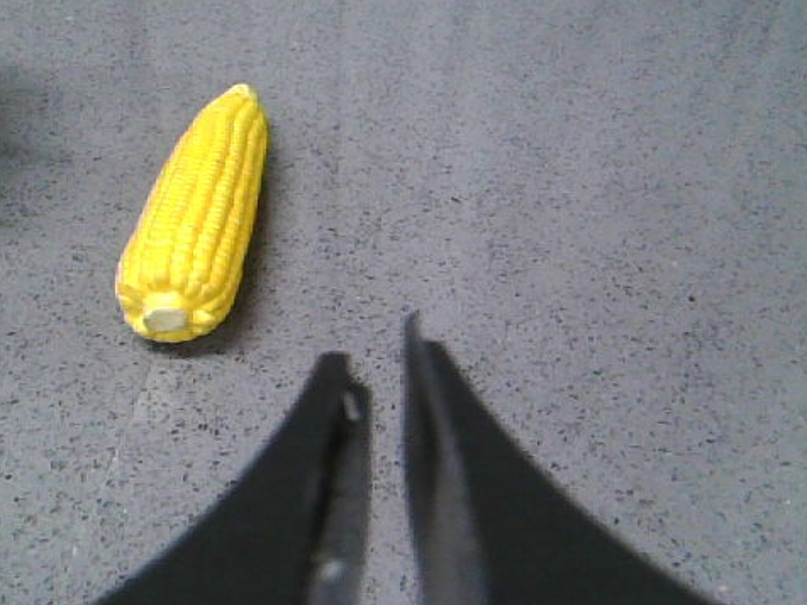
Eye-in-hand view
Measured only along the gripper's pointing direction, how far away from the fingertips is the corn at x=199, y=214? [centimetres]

About 22.8 centimetres, forward only.

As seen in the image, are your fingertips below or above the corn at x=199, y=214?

In the image, the fingertips are below the corn at x=199, y=214.

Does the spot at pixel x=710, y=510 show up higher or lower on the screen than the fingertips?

In the photo, the spot at pixel x=710, y=510 appears lower than the fingertips.

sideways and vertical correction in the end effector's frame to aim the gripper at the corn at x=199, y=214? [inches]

Move 3.0 inches left and 2.6 inches down.

